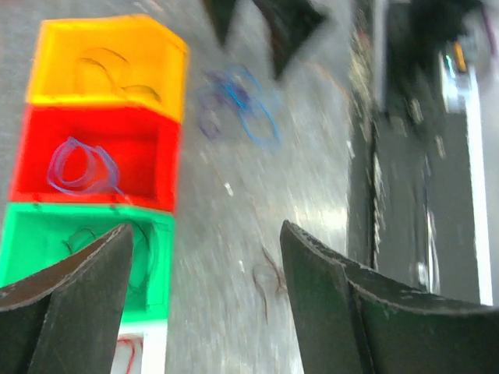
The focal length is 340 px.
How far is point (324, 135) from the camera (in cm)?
44.1
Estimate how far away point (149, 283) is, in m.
0.367
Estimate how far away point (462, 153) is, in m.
0.416
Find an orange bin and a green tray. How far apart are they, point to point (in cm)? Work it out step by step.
Orange bin: at (110, 62), depth ≈ 48.8 cm
Green tray: at (46, 227), depth ≈ 43.0 cm
Gap across the image ≈ 24.3 cm
Depth gap = 48.8 − 43.0 = 5.8 cm
Total distance = √(gap across the image² + depth gap²) = √(24.3² + 5.8²) = 25.0 cm
